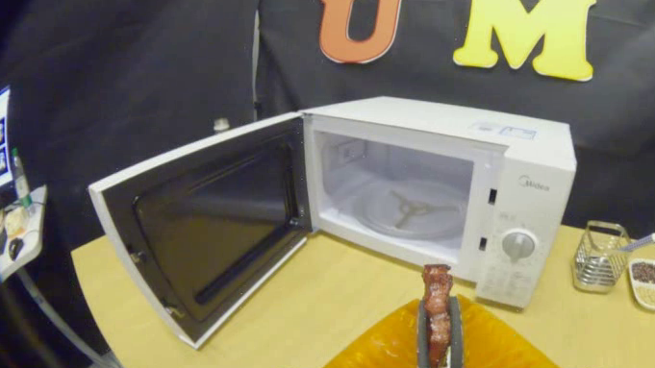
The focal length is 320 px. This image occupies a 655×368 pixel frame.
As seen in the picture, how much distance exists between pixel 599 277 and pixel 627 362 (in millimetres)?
180

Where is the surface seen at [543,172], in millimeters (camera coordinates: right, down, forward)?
(218, -13, 258)

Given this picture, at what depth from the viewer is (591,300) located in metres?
0.307

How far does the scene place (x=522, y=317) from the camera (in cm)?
31.8

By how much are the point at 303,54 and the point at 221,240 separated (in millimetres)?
806

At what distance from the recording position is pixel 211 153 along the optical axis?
35.1 centimetres

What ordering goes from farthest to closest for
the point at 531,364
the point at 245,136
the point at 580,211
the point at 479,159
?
the point at 580,211, the point at 245,136, the point at 479,159, the point at 531,364

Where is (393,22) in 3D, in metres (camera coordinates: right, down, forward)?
(0.151, -0.513, 0.743)

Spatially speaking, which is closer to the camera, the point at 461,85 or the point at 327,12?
the point at 461,85

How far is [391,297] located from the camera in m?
0.404

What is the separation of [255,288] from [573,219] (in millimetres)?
739

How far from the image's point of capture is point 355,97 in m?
0.903

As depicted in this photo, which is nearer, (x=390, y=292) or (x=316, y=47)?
(x=390, y=292)

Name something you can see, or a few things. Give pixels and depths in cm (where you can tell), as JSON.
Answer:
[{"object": "light wooden table", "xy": [308, 327], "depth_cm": 36.4}, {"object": "white microwave oven", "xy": [524, 163], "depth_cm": 27.0}, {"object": "wire holder", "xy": [600, 257]}]

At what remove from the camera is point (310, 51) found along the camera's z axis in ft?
3.086

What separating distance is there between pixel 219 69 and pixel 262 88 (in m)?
0.205

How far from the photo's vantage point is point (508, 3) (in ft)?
1.798

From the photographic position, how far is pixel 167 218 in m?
0.308
